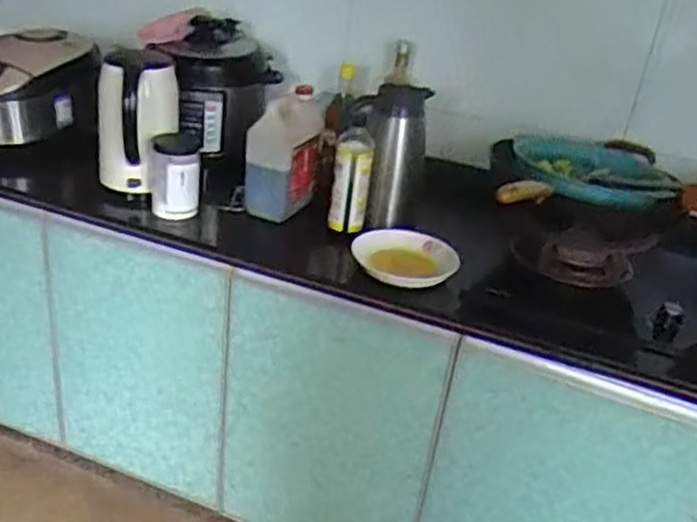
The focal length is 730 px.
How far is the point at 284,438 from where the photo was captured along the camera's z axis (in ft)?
4.67

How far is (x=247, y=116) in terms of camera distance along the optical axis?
4.810 ft

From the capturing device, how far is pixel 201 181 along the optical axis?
4.419 feet

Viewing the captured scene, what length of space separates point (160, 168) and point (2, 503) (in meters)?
0.95

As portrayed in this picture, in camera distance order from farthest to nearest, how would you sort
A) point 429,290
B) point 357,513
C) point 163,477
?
point 163,477
point 357,513
point 429,290

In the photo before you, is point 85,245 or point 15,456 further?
point 15,456

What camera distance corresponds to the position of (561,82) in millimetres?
1678

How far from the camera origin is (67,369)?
60.02 inches

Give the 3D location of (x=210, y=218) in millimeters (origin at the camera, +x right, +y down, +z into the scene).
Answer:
(-269, -83, 1410)

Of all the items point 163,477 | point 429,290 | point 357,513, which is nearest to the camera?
point 429,290

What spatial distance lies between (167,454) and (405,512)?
20.42 inches

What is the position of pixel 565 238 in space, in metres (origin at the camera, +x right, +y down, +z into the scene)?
(0.355, -0.038, 1.238)

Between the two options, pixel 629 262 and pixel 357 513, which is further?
pixel 357 513

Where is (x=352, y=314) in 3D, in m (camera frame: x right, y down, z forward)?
(0.005, 0.090, 1.246)

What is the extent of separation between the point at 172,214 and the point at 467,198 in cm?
58.0

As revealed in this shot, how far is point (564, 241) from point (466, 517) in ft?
1.71

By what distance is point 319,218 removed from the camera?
54.89 inches

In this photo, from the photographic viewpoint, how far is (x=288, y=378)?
1370mm

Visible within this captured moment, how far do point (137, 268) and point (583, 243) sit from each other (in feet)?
2.59

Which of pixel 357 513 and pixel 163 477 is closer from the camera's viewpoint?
pixel 357 513

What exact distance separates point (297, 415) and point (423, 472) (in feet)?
0.83

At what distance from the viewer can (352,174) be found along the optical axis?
4.207 ft

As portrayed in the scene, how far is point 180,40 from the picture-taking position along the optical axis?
1.44 m
